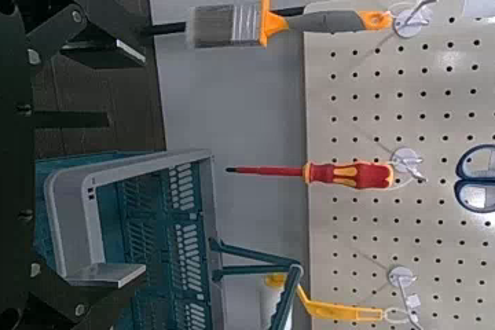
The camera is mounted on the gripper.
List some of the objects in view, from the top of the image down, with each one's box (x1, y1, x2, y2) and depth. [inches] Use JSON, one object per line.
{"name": "white pegboard hook", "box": [393, 0, 437, 38], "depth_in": 14.8}
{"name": "white pegboard hook", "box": [390, 147, 428, 182], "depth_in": 16.0}
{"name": "teal gray plastic basket", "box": [34, 153, 213, 330], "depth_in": 16.3}
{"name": "red yellow screwdriver", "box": [227, 162, 395, 190], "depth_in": 13.4}
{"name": "white pegboard hook", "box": [388, 267, 424, 330], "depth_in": 17.2}
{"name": "yellow plastic tool", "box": [265, 274, 384, 322], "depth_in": 14.9}

